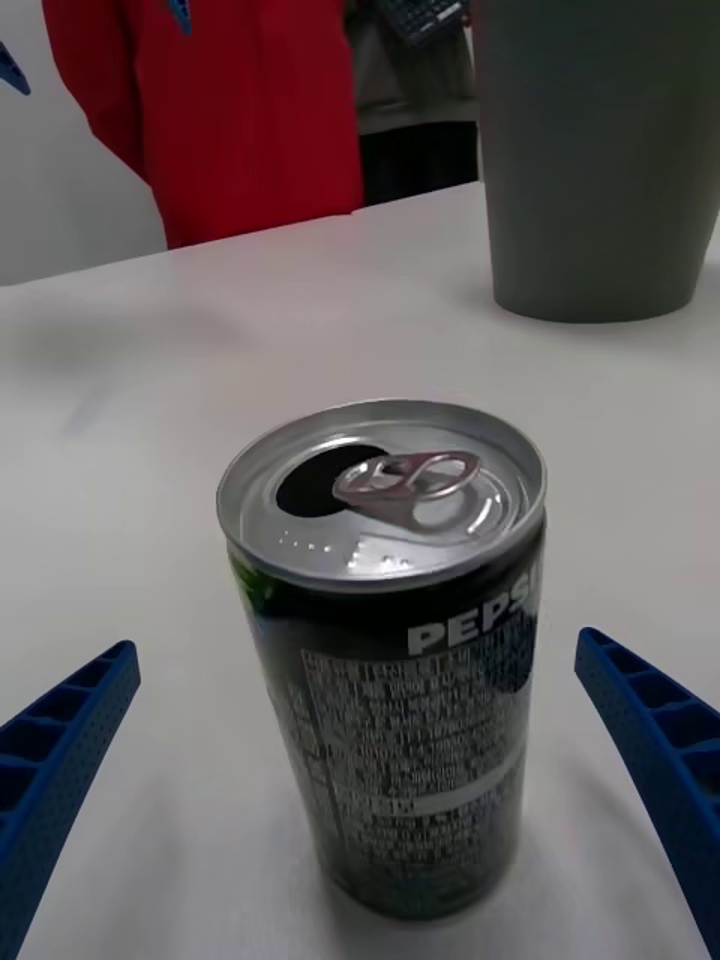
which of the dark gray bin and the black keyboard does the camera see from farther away The black keyboard
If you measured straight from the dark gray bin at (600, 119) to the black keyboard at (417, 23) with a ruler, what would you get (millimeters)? Around 1263 millimetres
